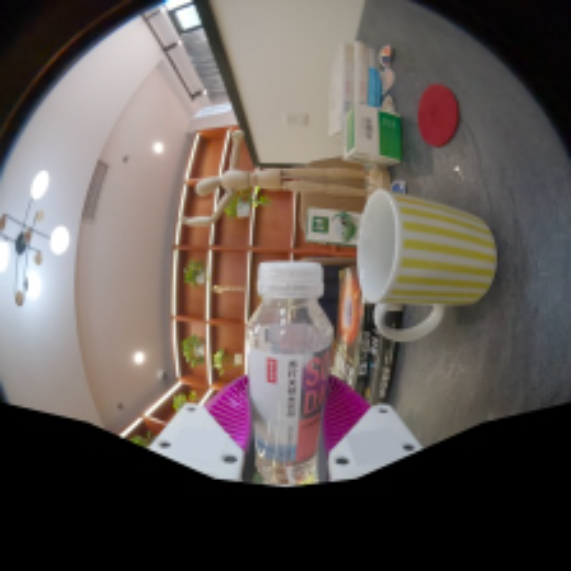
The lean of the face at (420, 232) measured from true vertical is 4°.
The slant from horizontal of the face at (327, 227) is 88°.
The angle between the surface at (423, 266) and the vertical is 3°.
